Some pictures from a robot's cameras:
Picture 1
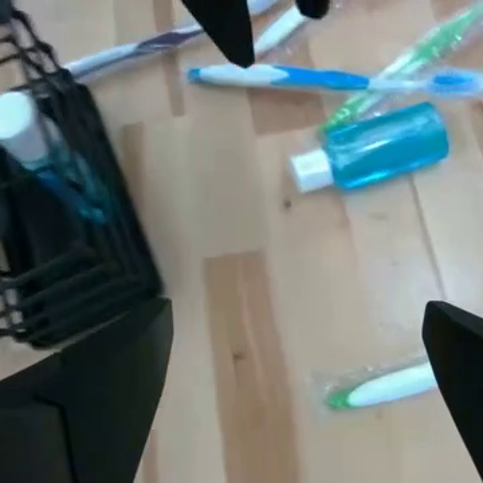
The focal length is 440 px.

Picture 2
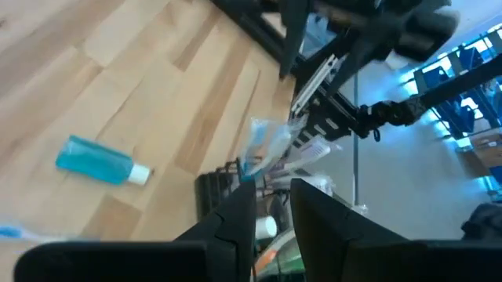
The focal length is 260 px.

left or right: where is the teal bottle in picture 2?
left
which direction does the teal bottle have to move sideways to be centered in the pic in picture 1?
left
